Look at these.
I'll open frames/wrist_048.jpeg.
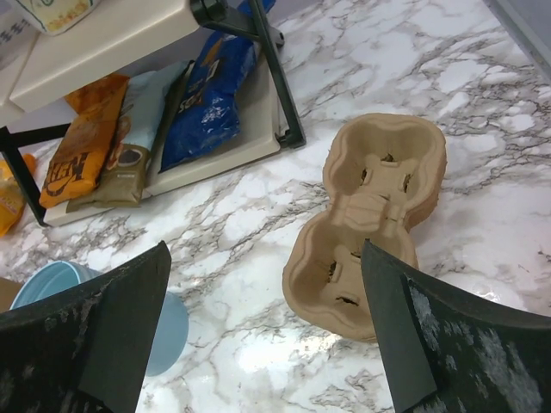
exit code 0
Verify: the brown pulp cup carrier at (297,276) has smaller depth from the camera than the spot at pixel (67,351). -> No.
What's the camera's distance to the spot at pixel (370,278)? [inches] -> Roughly 5.3 inches from the viewpoint.
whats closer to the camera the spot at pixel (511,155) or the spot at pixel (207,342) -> The spot at pixel (511,155) sits closer.
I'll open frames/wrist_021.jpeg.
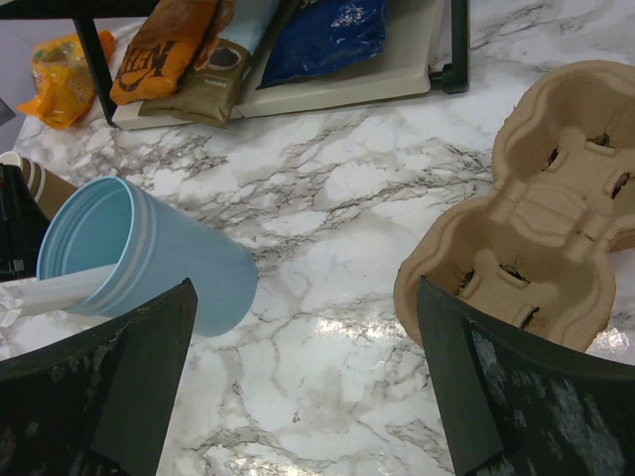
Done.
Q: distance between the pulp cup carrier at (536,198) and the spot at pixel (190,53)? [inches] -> roughly 17.0 inches
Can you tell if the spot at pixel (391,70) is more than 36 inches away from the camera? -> No.
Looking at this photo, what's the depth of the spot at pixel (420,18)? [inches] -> The spot at pixel (420,18) sits about 15.1 inches away.
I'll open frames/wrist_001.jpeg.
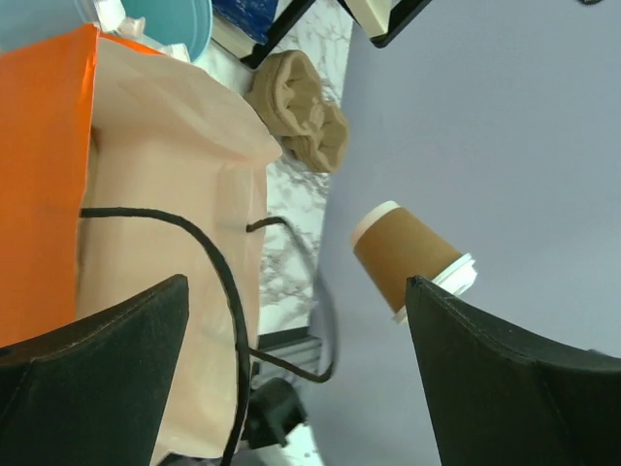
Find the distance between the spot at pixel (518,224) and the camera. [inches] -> Around 25.5 inches.
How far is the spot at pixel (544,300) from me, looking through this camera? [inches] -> The depth is 24.4 inches.
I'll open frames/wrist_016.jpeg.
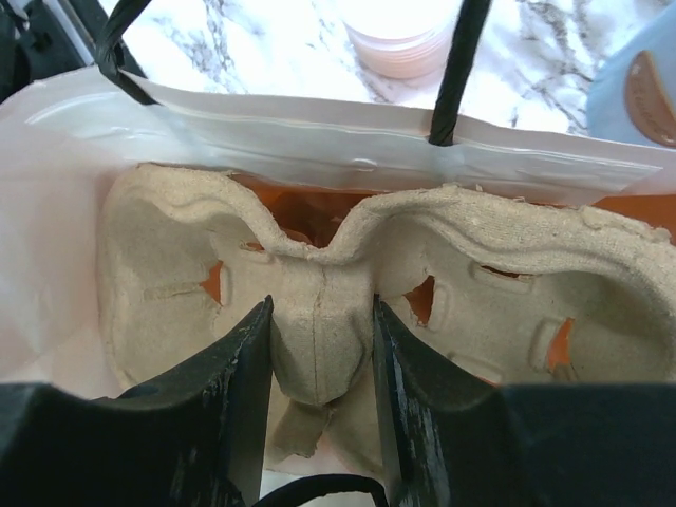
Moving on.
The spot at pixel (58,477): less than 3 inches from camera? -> Yes.
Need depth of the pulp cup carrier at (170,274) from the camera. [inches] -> About 6.6 inches.
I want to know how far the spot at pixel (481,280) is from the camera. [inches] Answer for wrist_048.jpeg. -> 12.5 inches, roughly.
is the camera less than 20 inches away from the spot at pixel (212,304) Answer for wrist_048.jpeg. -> Yes.
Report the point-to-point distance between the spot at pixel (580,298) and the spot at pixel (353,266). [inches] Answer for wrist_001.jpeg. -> Just about 15.8 inches.
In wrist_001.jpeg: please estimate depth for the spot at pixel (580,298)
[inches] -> Looks like 23.3 inches.
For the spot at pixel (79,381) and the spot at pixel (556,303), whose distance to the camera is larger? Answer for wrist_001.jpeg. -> The spot at pixel (556,303), I'd say.
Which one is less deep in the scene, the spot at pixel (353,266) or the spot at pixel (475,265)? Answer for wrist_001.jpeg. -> The spot at pixel (475,265) is closer.
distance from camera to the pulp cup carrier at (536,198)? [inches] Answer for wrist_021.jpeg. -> 9.1 inches.
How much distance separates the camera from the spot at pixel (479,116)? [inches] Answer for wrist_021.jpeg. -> Approximately 14.1 inches.
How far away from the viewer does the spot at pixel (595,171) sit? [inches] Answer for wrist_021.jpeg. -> Depth: 10.3 inches.
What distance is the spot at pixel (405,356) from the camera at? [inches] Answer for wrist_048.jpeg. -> I'd say 3.9 inches.
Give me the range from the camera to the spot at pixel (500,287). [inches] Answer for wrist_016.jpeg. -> 6.0 inches.
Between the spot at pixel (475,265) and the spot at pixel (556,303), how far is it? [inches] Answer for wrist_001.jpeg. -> It comes to 5.4 inches.
